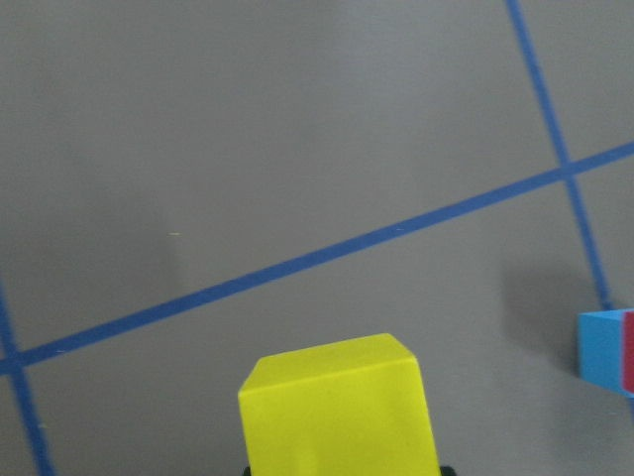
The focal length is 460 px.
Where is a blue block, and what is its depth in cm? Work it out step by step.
Pixel: (603, 363)
Endpoints: (605, 311), (605, 388)
Span in pixels = 388 − 311 = 77 px
Real span ≈ 5.4 cm
Distance = focal length × real span ÷ span in pixels = 460 × 5.4 ÷ 77 = 32.3 cm
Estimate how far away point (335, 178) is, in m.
0.323
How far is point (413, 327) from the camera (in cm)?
32.8
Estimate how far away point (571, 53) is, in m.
0.357
